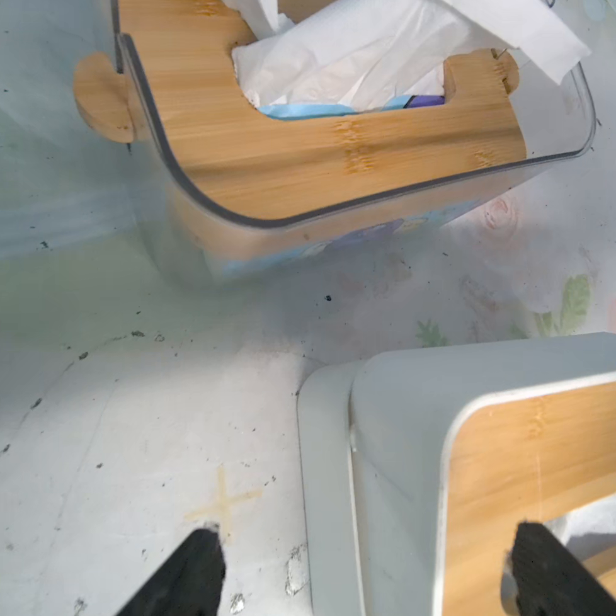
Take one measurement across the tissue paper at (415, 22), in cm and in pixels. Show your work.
Actual size ≈ 9.9 cm
Edges: (234, 49), (544, 3)
Size in the image = √((544 - 234)² + (49 - 3)²) = 313 px
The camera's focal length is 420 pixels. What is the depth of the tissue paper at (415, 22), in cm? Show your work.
Depth = focal length · actual size / size in the image = 420 · 9.9 / 313 = 13.3 cm
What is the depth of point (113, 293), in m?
0.186
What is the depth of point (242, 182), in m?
0.140
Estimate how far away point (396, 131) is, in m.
0.176
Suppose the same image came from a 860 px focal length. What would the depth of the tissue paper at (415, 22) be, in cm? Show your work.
Depth = focal length · actual size / size in the image = 860 · 9.9 / 313 = 27.2 cm
